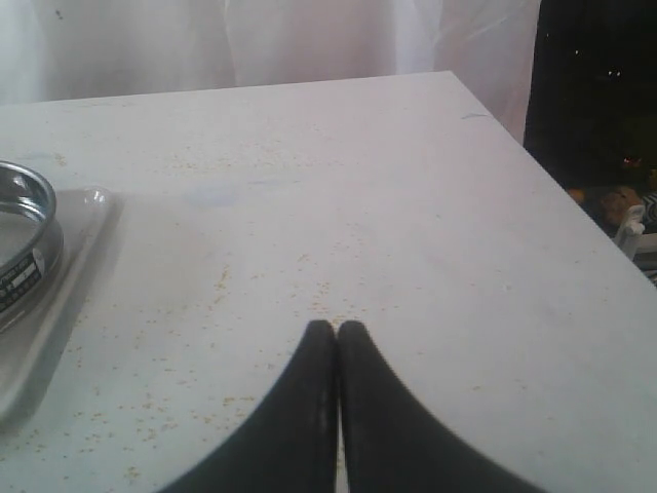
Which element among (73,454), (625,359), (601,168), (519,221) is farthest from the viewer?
(601,168)

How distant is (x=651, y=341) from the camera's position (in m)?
0.320

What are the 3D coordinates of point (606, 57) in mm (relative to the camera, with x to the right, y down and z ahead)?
(944, -565, 1729)

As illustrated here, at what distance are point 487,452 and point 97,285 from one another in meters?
0.290

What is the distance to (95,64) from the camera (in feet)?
2.312

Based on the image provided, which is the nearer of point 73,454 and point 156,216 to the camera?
point 73,454

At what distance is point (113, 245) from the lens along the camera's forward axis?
1.375 ft

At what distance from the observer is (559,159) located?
1.907 metres

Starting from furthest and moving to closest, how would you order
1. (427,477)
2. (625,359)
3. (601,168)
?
(601,168) → (625,359) → (427,477)

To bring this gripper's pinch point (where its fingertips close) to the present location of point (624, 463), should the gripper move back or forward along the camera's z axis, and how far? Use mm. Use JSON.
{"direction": "forward", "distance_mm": 137}

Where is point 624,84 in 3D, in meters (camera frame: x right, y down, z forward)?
(1.032, -0.484, 1.773)

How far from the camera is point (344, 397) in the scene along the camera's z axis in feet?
0.296

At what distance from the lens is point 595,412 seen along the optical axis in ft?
0.923

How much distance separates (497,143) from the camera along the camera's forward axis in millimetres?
545

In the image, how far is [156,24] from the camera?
0.686m

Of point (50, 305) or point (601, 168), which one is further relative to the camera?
point (601, 168)

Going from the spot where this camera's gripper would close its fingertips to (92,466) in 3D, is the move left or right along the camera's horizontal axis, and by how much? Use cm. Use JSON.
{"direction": "left", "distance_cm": 12.4}

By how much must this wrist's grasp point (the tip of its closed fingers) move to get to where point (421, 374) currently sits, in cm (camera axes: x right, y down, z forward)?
(5.5, 5.7, 18.6)

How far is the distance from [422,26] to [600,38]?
4.216 feet

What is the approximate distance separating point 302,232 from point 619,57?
1740 mm

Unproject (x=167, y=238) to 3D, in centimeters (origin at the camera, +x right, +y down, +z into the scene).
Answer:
(-13.3, 1.2, 42.5)

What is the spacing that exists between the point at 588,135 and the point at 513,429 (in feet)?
6.119

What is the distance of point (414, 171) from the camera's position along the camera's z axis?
502mm

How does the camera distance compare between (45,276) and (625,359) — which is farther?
(45,276)

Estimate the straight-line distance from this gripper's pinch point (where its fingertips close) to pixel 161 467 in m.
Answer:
0.192

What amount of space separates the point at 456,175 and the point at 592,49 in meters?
1.546

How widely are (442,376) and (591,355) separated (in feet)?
0.307
